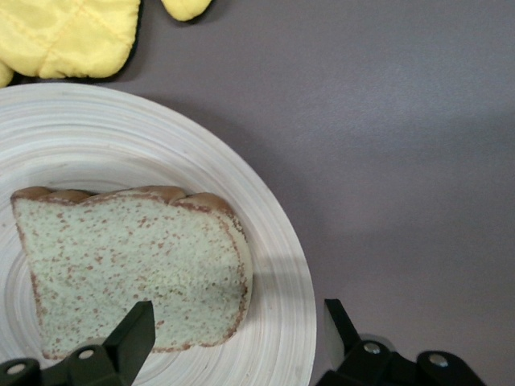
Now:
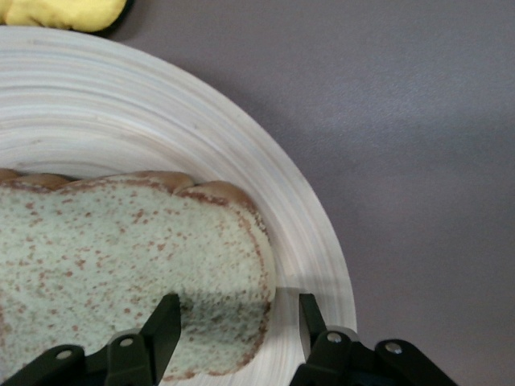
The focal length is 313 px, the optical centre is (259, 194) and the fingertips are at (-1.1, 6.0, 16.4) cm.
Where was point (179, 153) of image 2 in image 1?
[173, 171]
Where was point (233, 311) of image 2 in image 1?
[218, 294]
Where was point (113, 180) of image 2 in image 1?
[122, 194]
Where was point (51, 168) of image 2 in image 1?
[74, 185]
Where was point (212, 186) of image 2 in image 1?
[198, 197]
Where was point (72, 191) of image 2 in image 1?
[91, 204]
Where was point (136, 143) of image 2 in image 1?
[139, 164]
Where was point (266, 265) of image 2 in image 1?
[242, 257]
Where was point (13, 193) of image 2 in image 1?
[47, 206]
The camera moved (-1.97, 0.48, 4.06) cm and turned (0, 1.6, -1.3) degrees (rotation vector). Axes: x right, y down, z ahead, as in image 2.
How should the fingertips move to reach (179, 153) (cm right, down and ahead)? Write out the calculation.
Same point in image 1: (173, 171)
Lens distortion: small
Without the rotation = (173, 171) rotated by (0, -1.6, 1.3) degrees = (164, 169)
Parallax in y = 169 - 153 = 16 px
Pixels from centre = 169 - 194 = -25 px
Depth = (focal length · move down - pixels from centre · move ahead) / parallax = (313 · 0.48 - (-25) · 4.06) / 16 = (150.24 - (-101.5)) / 16 = 251.74 / 16 = 15.7 cm
Right of the camera = (x - centre x) · depth / focal length = (179 - 259) · 15.7 / 313 = -4.0 cm
Down from the camera = (y - centre y) · depth / focal length = (153 - 194) · 15.7 / 313 = -2.1 cm
Offset = (right, down, depth) - fingertips = (-4.0, -2.1, 15.7) - (-1.1, 6.0, 16.4) = (-2.9, -8.1, -0.7) cm
Between the fingers? no
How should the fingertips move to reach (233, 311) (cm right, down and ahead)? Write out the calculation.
Same point in image 1: (218, 294)
Lens distortion: small
Without the rotation = (218, 294) rotated by (0, -1.6, 1.3) degrees = (207, 293)
Parallax in x = 207 - 233 = -26 px
Pixels from centre = 207 - 259 = -52 px
Depth = (focal length · move right - pixels from centre · move ahead) / parallax = (313 · (-1.97) - (-52) · 4.06) / (-26) = (-616.61 - (-211.12)) / (-26) = -405.49 / (-26) = 15.6 cm
Right of the camera = (x - centre x) · depth / focal length = (233 - 259) · 15.6 / 313 = -1.3 cm
Down from the camera = (y - centre y) · depth / focal length = (311 - 194) · 15.6 / 313 = 5.8 cm
Offset = (right, down, depth) - fingertips = (-1.3, 5.8, 15.6) - (-1.1, 6.0, 16.4) = (-0.2, -0.2, -0.8) cm
Between the fingers? yes
